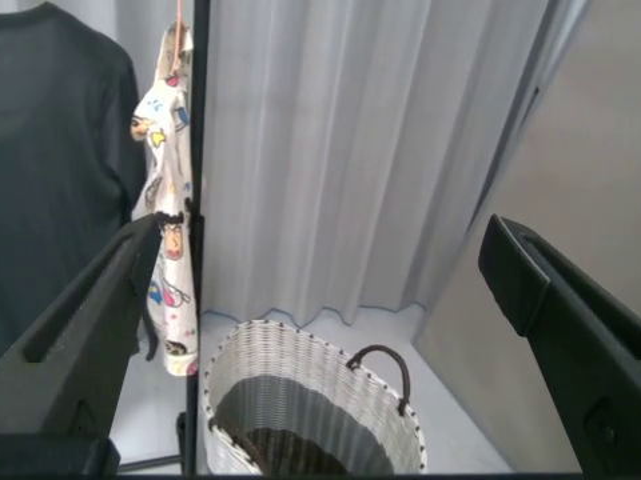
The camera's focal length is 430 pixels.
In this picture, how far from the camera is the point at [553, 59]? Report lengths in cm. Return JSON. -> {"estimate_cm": 124.7}
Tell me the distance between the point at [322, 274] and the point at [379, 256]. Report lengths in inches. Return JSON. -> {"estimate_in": 8.8}
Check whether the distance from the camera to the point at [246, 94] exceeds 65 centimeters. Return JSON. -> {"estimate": true}
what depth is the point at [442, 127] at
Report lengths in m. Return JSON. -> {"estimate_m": 1.363}
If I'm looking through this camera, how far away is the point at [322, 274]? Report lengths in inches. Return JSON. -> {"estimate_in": 61.5}
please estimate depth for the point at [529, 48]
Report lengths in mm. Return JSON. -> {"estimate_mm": 1292}
